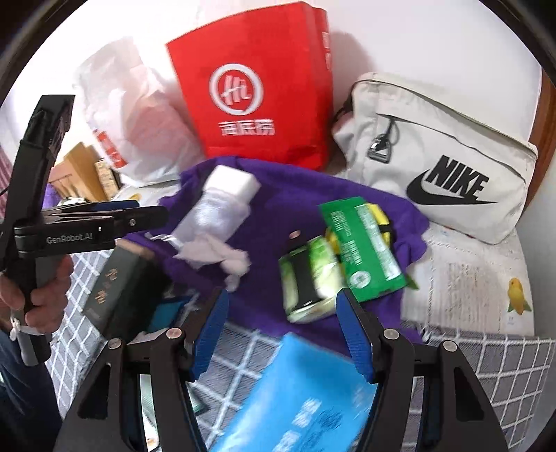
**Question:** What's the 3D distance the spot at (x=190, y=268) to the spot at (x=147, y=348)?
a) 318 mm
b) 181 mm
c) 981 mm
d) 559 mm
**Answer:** b) 181 mm

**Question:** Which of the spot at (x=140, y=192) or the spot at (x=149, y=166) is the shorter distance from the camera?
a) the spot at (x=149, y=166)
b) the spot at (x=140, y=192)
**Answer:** a) the spot at (x=149, y=166)

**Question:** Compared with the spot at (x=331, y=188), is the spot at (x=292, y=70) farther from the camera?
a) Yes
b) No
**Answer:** b) No

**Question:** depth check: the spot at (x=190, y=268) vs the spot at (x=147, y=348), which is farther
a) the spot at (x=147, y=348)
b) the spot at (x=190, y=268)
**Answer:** b) the spot at (x=190, y=268)

